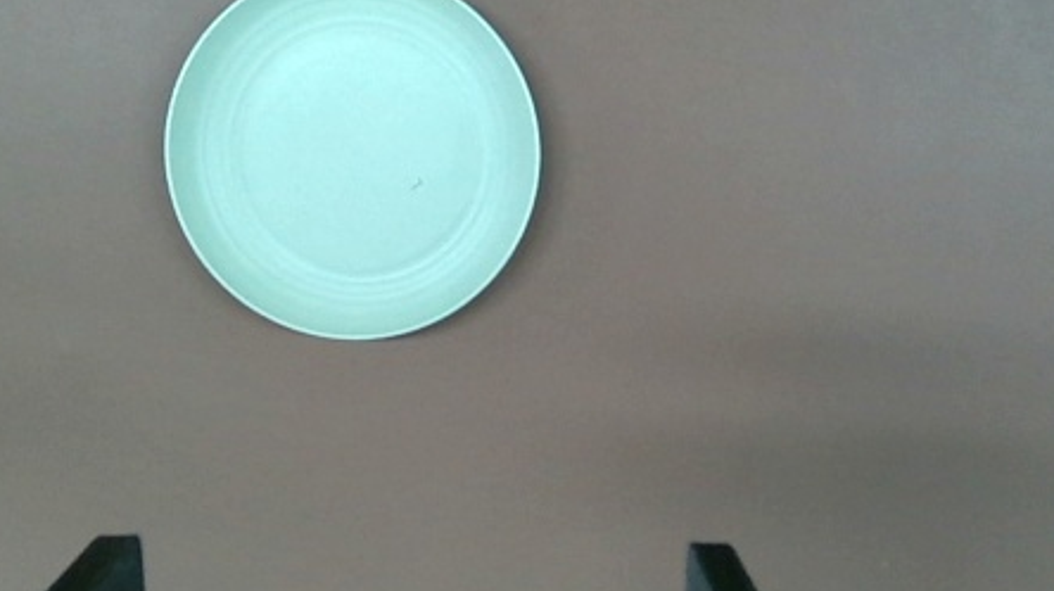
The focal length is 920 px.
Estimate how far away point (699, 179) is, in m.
0.58
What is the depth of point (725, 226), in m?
0.58
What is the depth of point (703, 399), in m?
0.59
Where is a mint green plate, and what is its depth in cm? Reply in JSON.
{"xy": [352, 136], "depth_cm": 57.4}
